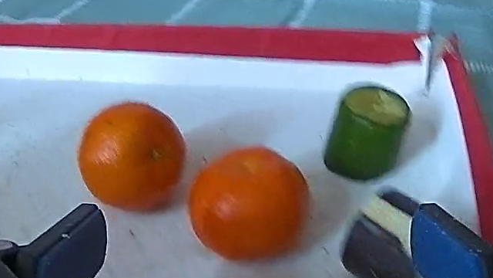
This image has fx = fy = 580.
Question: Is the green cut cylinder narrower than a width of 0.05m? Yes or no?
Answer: Yes

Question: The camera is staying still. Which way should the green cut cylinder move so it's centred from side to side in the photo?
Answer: Left

